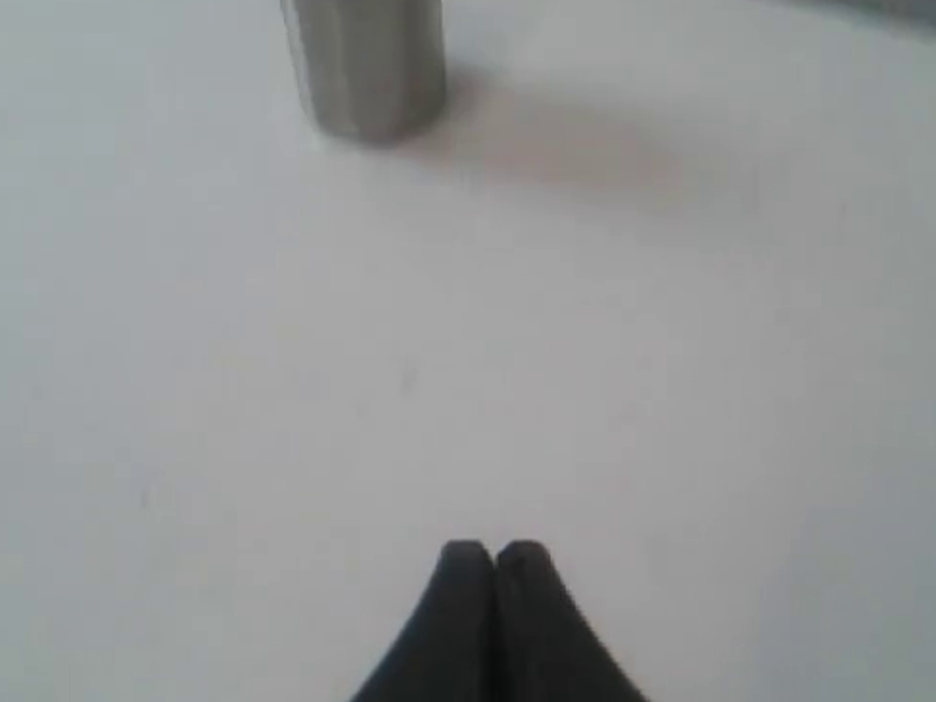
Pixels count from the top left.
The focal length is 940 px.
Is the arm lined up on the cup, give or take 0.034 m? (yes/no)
no

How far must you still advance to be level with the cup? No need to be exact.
0.31 m

